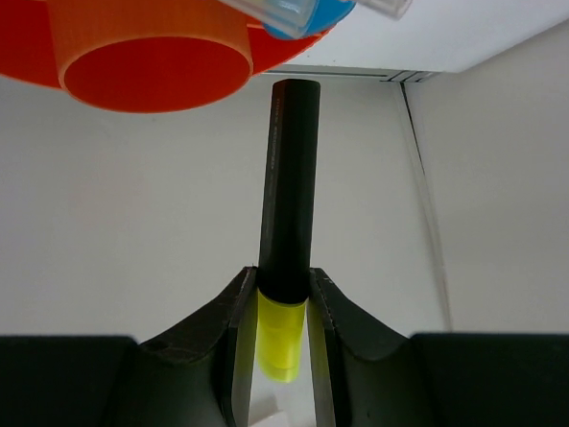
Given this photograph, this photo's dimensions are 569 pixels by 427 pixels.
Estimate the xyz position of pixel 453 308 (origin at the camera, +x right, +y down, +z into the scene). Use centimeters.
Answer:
(28.2, 15.9, 63.0)

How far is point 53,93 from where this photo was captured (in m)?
0.43

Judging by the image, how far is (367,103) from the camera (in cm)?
62.5

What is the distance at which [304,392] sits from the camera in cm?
53.2

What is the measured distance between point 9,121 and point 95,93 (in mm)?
366

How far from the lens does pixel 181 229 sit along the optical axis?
0.48 m

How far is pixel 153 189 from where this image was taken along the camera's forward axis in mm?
469

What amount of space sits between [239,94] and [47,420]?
1.744 feet

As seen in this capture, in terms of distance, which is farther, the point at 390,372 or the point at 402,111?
the point at 402,111

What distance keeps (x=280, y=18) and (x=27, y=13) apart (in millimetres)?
103

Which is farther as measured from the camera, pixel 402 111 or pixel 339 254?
pixel 402 111

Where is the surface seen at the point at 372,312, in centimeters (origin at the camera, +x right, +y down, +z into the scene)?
(13.9, 15.6, 59.6)

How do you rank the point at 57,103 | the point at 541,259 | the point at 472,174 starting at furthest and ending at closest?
the point at 472,174 → the point at 541,259 → the point at 57,103

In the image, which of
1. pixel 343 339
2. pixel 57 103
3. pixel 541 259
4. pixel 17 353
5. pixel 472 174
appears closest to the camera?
pixel 17 353

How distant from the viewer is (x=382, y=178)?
24.61 inches

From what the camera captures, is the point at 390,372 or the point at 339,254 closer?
the point at 390,372

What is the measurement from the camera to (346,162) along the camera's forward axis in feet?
1.96

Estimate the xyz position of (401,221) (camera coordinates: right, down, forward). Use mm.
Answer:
(196, 13, 634)

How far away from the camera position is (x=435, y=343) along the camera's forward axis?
0.03 m

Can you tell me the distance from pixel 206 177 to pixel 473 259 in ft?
1.38

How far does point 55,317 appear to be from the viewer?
413 millimetres

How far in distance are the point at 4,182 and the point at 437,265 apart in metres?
0.63

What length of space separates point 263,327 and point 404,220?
0.55m
